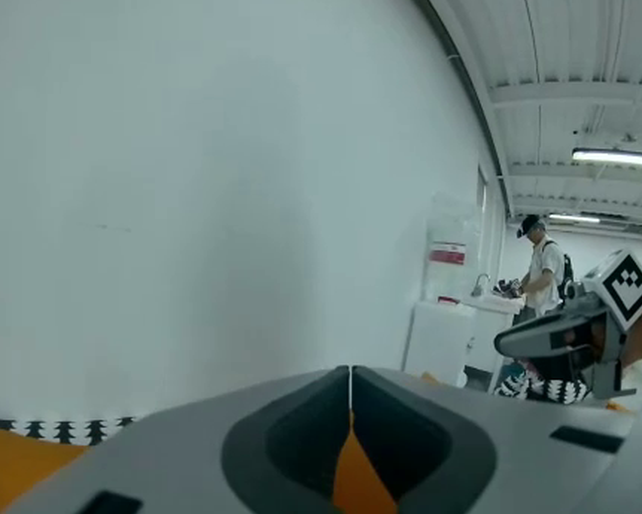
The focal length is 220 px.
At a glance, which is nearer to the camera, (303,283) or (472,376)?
(303,283)

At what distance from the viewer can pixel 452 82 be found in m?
1.33

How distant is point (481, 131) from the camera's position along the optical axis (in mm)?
2088

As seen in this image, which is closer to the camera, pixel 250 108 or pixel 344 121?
pixel 250 108

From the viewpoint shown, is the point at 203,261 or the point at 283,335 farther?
the point at 283,335

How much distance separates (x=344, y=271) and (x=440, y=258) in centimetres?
61.9

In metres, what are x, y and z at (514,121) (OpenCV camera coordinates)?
(2.282, -1.663, 1.864)

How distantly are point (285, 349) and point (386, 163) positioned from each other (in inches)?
29.42

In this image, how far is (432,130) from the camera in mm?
1092

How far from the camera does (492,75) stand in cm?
141.2

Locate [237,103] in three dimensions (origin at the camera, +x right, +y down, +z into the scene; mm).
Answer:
(-192, -339, 434)

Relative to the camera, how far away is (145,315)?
1.212 feet

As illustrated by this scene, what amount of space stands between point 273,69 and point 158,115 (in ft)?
1.00

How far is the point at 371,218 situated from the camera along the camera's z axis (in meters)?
0.78

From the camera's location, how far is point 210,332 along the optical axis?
45.7 cm

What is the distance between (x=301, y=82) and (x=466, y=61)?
1.78 m

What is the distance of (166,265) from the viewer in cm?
39.1

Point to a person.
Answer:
(542, 262)
